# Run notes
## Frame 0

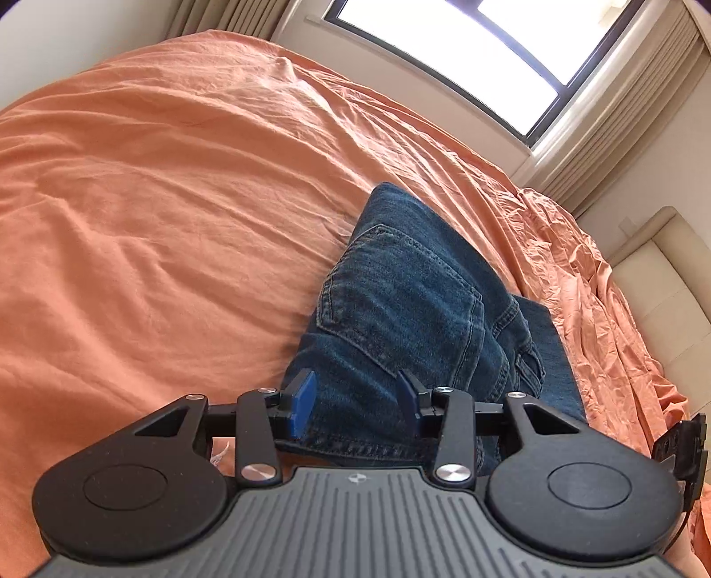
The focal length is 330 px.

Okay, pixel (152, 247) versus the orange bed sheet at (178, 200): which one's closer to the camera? pixel (152, 247)
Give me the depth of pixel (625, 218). approximately 155.5 centimeters
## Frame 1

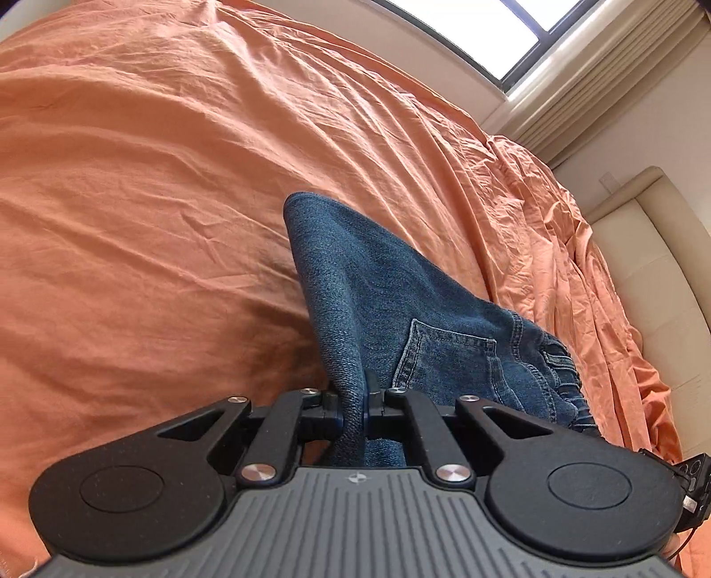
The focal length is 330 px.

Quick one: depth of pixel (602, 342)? approximately 59.6 centimeters
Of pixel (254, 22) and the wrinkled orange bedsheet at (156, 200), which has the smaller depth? the wrinkled orange bedsheet at (156, 200)
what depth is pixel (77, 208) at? approximately 16.8 centimeters
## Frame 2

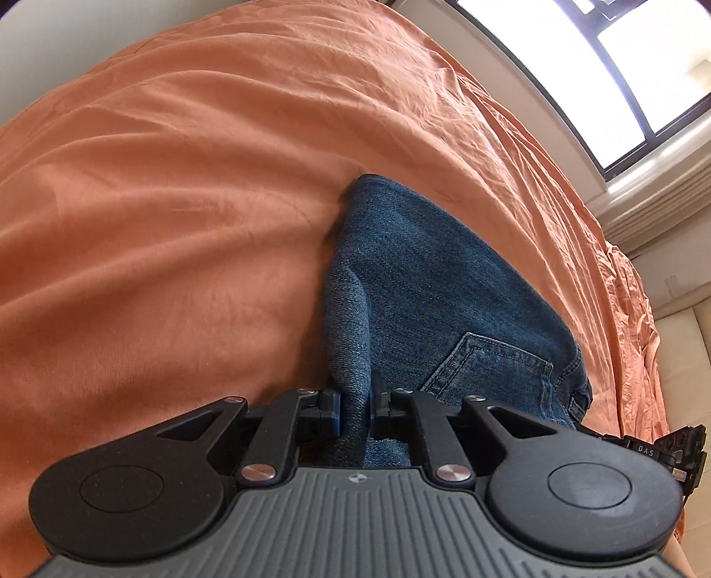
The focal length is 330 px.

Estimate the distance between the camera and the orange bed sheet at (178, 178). approximately 12.1 centimeters
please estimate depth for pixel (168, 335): approximately 9.9 centimeters
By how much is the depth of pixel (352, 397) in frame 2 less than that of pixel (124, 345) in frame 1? 4.0 centimeters
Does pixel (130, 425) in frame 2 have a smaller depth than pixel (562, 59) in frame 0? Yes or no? yes
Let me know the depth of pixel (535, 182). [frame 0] approximately 170.1 centimeters
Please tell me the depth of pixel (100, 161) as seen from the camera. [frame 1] approximately 19.1 centimeters
